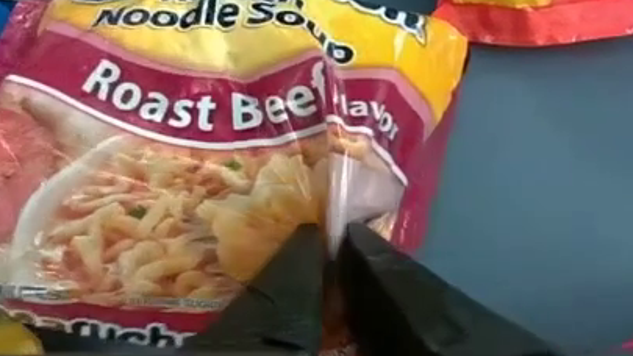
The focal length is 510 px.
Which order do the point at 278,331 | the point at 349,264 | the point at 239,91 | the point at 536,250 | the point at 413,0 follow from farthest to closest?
1. the point at 413,0
2. the point at 536,250
3. the point at 239,91
4. the point at 349,264
5. the point at 278,331

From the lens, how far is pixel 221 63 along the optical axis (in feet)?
0.387

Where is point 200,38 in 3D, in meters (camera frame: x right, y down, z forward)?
(-0.028, -0.033, 0.120)

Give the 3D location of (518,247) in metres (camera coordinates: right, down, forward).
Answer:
(0.056, 0.019, 0.144)

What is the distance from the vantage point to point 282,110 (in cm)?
11.3

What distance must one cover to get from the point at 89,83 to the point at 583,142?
5.48 inches

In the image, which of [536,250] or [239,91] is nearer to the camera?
[239,91]

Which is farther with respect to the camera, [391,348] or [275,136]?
[275,136]

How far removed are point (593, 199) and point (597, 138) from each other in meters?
0.020

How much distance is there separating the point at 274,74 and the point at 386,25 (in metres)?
0.031

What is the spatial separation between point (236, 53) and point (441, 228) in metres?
0.075

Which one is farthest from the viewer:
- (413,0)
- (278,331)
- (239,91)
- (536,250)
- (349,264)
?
(413,0)

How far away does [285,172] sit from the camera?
0.358ft

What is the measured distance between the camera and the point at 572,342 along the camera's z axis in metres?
0.133

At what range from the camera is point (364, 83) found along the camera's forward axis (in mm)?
117

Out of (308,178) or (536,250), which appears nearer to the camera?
(308,178)

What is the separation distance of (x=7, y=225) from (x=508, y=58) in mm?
153

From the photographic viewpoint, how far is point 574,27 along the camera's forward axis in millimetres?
157

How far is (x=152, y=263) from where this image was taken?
0.107 meters

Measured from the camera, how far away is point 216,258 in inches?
4.20

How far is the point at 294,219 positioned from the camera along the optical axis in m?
0.106

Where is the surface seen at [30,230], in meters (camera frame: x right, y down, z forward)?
(-0.063, 0.011, 0.109)

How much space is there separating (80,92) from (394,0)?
115 mm
